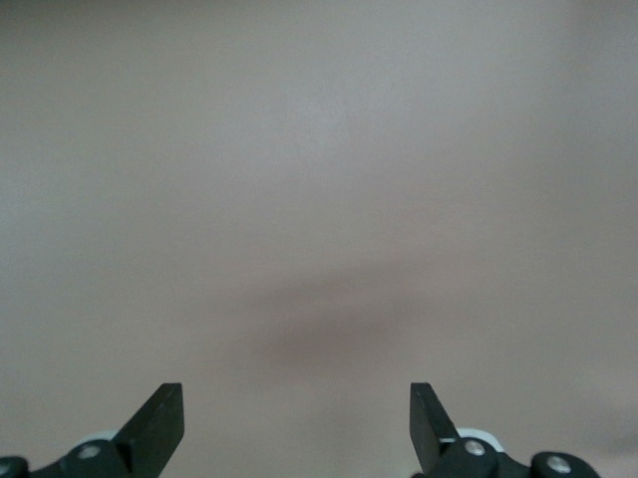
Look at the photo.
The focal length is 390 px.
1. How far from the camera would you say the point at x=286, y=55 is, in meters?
About 0.560 m from the camera.
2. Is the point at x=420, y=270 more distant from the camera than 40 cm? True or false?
True
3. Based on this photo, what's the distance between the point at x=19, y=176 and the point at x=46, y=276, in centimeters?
roughly 16.0 cm
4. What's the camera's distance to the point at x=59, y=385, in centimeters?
Maybe 64.4 cm.
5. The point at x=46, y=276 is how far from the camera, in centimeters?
Maybe 61.5 cm.
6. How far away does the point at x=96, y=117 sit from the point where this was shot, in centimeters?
It's 57.6 cm away.
